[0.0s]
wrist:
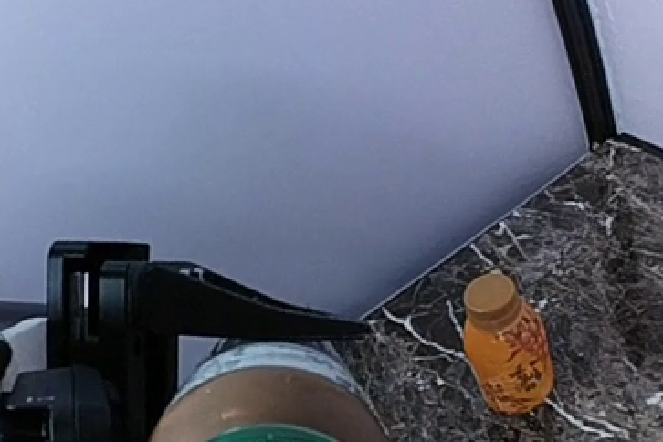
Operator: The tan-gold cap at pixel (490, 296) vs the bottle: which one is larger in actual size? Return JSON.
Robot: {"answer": "bottle"}
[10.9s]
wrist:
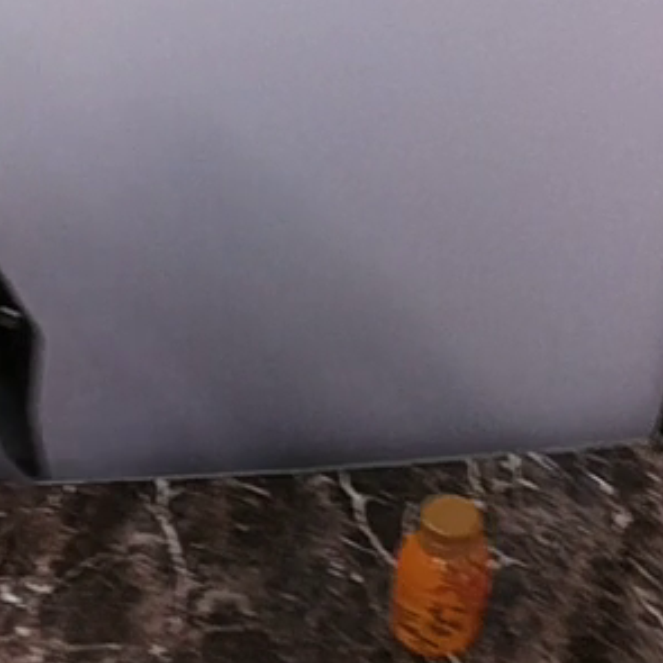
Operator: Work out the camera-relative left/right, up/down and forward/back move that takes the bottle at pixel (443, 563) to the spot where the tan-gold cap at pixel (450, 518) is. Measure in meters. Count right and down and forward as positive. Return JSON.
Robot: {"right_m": 0.004, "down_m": -0.029, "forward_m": 0.002}
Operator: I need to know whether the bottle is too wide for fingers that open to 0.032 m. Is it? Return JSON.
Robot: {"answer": true}
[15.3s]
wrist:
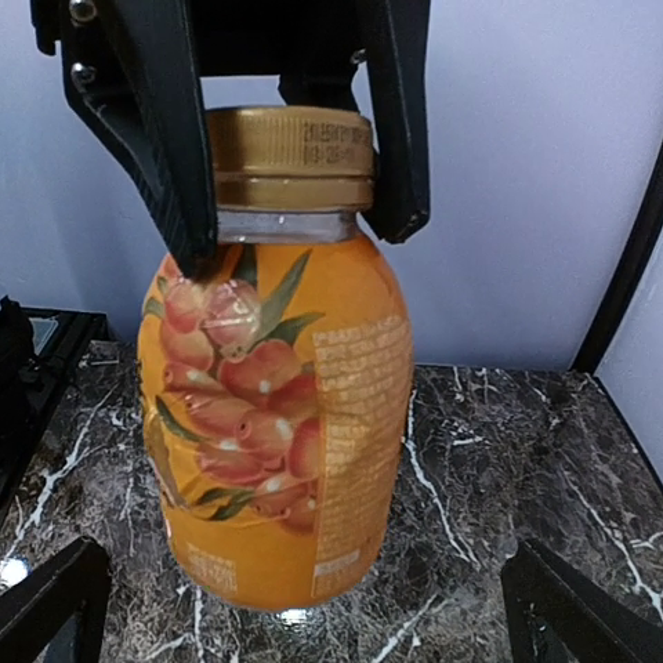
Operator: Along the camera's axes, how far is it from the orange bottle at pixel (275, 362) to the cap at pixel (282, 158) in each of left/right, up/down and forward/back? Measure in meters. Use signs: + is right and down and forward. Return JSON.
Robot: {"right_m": 0.001, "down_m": -0.036, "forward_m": -0.003}
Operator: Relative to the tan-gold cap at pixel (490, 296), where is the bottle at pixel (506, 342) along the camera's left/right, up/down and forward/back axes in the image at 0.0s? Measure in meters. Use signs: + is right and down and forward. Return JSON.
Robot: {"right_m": 0.014, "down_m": 0.033, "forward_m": 0.000}
